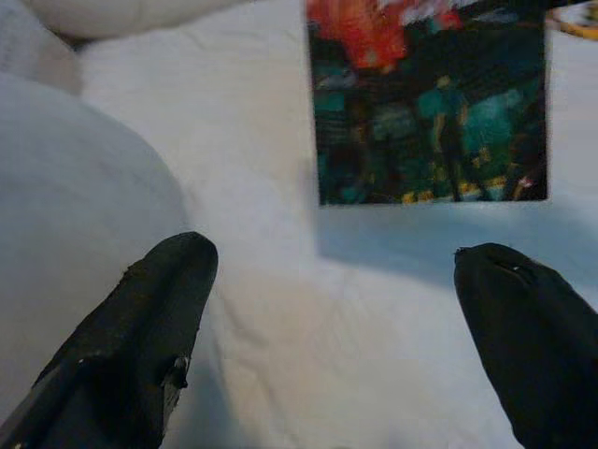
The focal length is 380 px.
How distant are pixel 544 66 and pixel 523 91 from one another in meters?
0.014

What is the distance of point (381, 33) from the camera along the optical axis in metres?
0.235

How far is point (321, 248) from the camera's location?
331 millimetres

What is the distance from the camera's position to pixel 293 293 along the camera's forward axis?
302 mm

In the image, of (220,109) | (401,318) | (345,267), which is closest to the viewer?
(401,318)

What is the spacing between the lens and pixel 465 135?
223 mm

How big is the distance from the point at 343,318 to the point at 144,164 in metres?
0.190

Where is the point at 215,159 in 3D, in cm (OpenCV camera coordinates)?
(-10.0, -7.9, 46.0)

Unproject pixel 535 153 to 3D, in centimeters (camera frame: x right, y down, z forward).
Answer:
(13.0, -3.9, 20.7)

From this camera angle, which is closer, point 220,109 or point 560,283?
point 560,283

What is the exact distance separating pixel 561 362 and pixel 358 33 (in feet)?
0.758

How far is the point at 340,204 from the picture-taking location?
0.896 feet

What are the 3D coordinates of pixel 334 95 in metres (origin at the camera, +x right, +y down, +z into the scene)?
(0.025, -0.088, 0.259)

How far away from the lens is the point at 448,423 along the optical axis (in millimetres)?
226

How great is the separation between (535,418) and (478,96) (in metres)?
0.191

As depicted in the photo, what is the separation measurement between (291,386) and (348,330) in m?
0.055

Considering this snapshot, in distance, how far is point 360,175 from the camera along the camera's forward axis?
26.2cm

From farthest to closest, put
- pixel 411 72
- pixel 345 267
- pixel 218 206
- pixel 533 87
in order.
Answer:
pixel 218 206, pixel 345 267, pixel 411 72, pixel 533 87

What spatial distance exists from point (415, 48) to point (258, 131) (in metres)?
0.294

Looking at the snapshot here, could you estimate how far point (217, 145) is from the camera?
0.483 m

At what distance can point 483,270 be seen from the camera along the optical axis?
0.088m

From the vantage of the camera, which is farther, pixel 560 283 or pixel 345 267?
pixel 345 267

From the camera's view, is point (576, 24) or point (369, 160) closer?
point (369, 160)
